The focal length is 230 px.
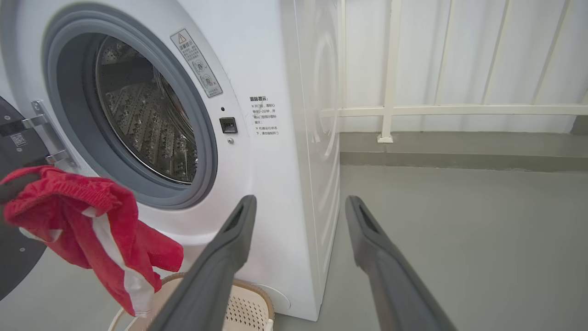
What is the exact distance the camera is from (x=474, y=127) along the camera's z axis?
1.127m

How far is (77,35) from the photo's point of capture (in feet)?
1.036

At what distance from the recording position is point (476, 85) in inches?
40.17

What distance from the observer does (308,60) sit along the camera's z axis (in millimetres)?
307

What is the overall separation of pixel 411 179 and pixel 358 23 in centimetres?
75.5

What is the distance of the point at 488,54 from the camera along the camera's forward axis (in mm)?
956

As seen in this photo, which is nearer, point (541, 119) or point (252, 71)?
point (252, 71)

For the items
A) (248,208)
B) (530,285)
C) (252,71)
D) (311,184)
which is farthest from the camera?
(530,285)

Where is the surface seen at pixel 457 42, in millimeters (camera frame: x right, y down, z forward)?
(741, -632, 967)

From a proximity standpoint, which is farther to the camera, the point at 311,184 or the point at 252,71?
the point at 311,184

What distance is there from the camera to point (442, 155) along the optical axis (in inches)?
39.90

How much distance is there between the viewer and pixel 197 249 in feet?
1.498

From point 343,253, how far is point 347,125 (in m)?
0.819

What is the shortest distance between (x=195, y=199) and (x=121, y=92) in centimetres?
41.5

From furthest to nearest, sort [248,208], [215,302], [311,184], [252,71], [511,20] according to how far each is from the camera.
[511,20]
[311,184]
[252,71]
[248,208]
[215,302]

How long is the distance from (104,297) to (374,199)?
3.152 feet

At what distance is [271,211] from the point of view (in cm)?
35.0

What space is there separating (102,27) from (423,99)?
1.254m

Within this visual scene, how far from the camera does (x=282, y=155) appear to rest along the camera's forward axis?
291 millimetres

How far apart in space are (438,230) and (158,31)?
2.817ft

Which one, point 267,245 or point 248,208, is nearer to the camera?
point 248,208

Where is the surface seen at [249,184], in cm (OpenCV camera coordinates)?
(-6.5, 0.0, 34.5)

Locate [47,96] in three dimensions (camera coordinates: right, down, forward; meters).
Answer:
(-0.446, -0.161, 0.391)
